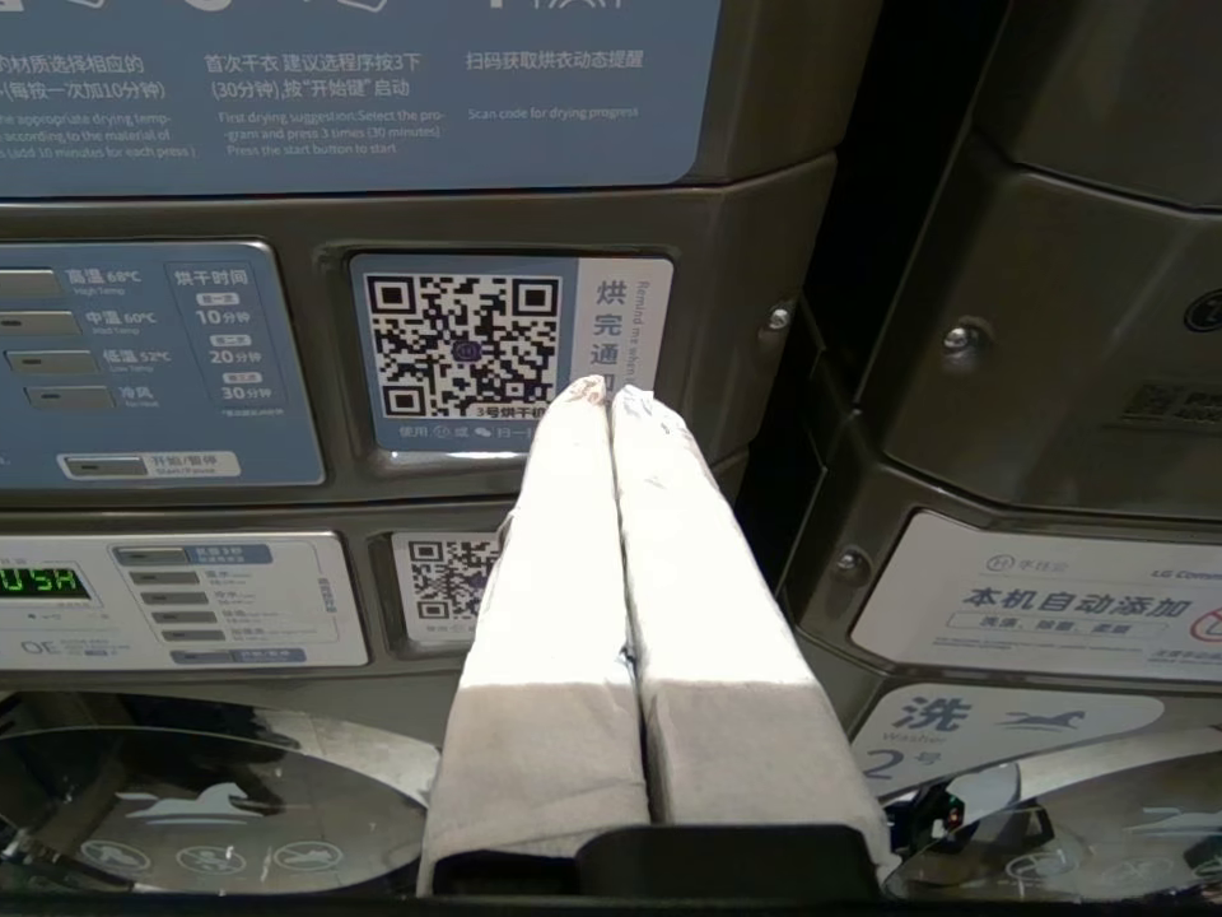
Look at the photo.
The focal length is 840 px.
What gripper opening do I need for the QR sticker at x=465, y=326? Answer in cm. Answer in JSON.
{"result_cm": 6.0}
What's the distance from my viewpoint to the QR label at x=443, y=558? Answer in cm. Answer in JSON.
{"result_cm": 35.9}
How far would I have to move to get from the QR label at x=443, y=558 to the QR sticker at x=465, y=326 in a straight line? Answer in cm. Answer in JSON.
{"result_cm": 12.5}
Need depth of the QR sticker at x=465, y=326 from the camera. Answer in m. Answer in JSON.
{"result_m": 0.268}
